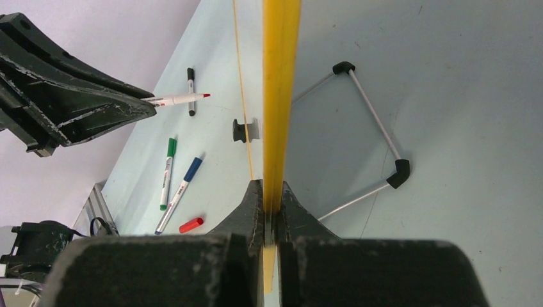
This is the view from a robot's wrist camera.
[INFO] pixel (443, 234)/pixel (148, 31) farther from lens: pixel (148, 31)
[INFO] range to pixel (419, 12) (inches): 10.7
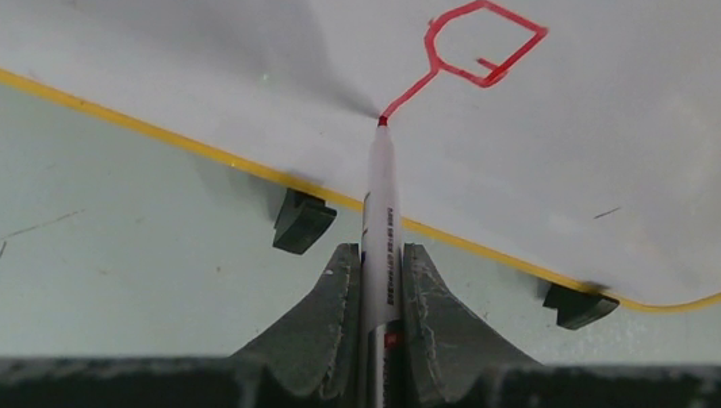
[INFO] pixel (597, 264)/pixel (8, 127) farther from lens: pixel (597, 264)
[INFO] range to pixel (98, 300) (inches): 9.3
